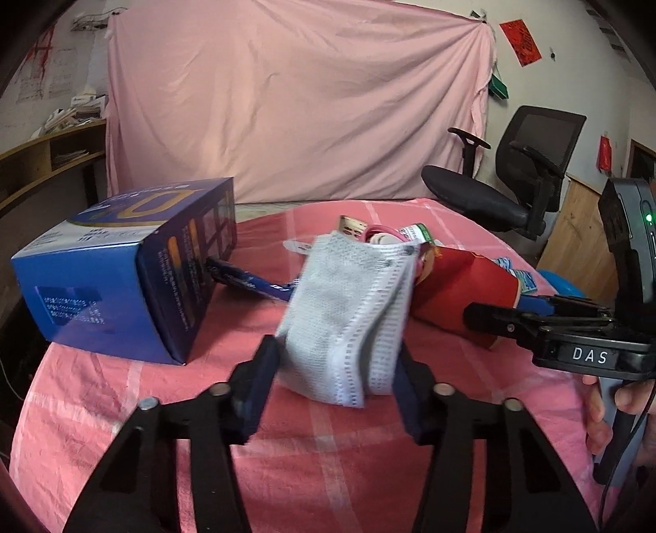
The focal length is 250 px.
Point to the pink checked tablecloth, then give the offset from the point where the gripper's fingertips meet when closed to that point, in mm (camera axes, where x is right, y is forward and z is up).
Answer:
(328, 451), offset (0, -40, -42)

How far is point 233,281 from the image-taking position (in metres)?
0.153

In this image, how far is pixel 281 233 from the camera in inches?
10.19

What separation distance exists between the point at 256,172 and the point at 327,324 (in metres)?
1.061

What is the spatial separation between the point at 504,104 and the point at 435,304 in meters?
1.555

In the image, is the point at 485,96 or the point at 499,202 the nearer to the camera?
the point at 499,202

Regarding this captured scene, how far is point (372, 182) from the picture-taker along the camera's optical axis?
1.110 metres

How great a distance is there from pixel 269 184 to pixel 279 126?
264mm

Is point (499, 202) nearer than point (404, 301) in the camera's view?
No

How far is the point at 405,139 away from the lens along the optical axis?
0.995 meters

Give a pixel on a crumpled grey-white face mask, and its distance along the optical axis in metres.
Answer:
(349, 315), 0.104 metres

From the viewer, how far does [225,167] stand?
951mm

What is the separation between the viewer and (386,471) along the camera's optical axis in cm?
8.4

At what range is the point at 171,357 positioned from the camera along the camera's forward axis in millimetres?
104

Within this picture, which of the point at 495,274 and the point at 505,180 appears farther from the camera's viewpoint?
the point at 505,180

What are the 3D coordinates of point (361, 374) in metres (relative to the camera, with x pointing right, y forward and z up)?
(0.013, 0.098, -0.041)

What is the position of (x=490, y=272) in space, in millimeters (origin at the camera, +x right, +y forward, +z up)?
(107, 143, 2)

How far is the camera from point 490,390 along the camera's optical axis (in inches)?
4.53

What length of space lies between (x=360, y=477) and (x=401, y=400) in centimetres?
4.2
